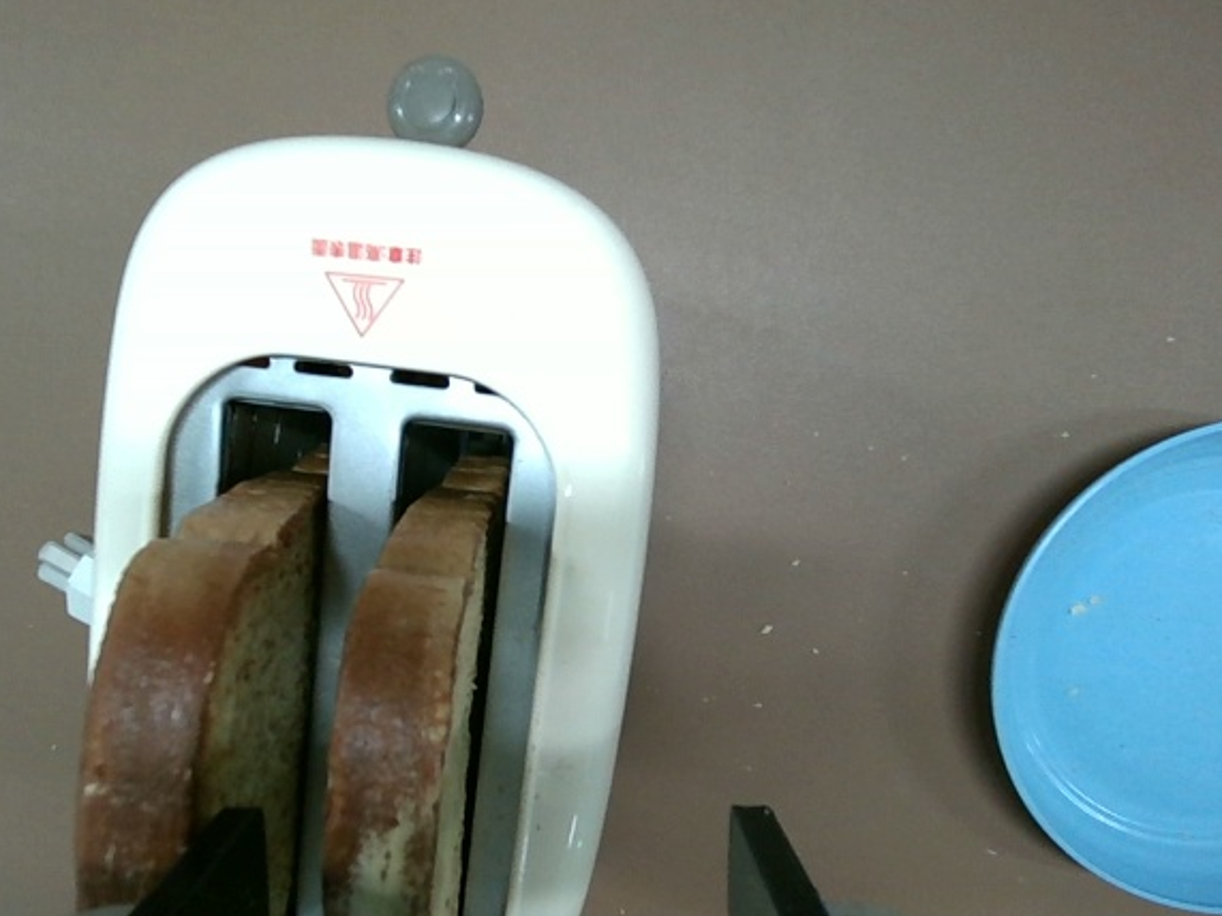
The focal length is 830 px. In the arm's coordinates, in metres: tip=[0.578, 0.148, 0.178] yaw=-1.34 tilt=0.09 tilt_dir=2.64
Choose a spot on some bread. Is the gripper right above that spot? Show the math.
Bread: at (407, 670)
Where the gripper would land: (513, 763)
Error right in the picture ≈ -0.011 m
Error up in the picture ≈ 0.042 m
Picture right, in the arm's axes = (cos(yaw), sin(yaw)) = (cos(-1.34), sin(-1.34)) = (0.229, -0.973)
Picture up, in the arm's axes = (-sin(yaw), cos(yaw)) = (0.973, 0.229)
Move = error right * picture right + error up * picture up = -0.011 * (0.229, -0.973) + 0.042 * (0.973, 0.229) = (0.038, 0.020) m
Goal = tip + move = (0.578, 0.148) + (0.038, 0.020) = (0.616, 0.168) m
Length of the move = sqrt(0.038^2 + 0.020^2) = 0.043 m
Lined up (within 0.02 m)? 0.043 >= 0.02, so no
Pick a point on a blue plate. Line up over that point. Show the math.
Blue plate: at (1111, 645)
Where the gripper would land: (513, 763)
Error right in the picture ≈ 0.225 m
Error up in the picture ≈ -0.022 m, ignoring height (the point only appears above the landing spot because of the viewpoint)
Picture right, in the arm's axes = (cos(yaw), sin(yaw)) = (cos(-1.34), sin(-1.34)) = (0.229, -0.973)
Picture up, in the arm's axes = (-sin(yaw), cos(yaw)) = (0.973, 0.229)
Move = error right * picture right + error up * picture up = 0.225 * (0.229, -0.973) + (-0.022) * (0.973, 0.229) = (0.030, -0.224) m
Goal = tip + move = (0.578, 0.148) + (0.030, -0.224) = (0.608, -0.076) m
Length of the move = sqrt(0.030^2 + (-0.224)^2) = 0.226 m
Lined up to begin with (within 0.02 m)? 0.226 >= 0.02, so no
